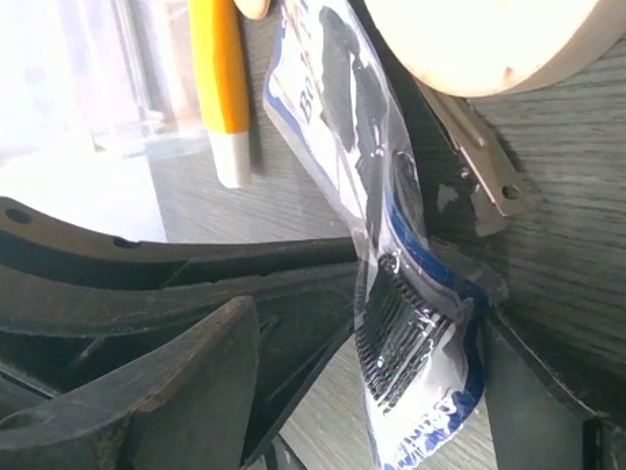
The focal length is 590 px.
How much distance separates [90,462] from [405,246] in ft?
0.266

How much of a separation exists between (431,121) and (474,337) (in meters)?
0.058

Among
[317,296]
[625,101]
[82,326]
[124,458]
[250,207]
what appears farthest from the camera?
[250,207]

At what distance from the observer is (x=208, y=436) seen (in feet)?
0.355

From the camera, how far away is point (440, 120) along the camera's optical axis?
13.7 cm

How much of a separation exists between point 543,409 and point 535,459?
0.41 inches

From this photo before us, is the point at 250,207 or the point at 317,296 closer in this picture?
the point at 317,296

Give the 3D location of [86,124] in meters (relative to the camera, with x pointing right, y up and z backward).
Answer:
(-0.146, 0.072, -0.402)

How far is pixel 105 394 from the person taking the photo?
91 millimetres

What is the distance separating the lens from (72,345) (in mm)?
160

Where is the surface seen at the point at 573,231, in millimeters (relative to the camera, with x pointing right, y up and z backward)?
(53, 1, -114)

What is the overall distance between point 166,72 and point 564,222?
1.156ft

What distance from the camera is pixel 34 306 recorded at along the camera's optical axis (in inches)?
6.09

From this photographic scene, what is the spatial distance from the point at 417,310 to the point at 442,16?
6.1cm

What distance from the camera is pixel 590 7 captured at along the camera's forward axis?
85 millimetres

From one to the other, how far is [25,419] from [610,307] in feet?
0.333

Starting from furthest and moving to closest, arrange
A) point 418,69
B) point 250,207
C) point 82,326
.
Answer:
point 250,207, point 82,326, point 418,69

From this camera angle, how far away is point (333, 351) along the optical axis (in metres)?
0.190

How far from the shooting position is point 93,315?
0.158 meters

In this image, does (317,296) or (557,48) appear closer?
(557,48)

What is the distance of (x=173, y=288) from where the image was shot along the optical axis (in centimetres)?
17.5

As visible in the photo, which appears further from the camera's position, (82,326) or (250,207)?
(250,207)

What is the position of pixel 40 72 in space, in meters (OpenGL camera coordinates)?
(-0.168, 0.100, -0.385)
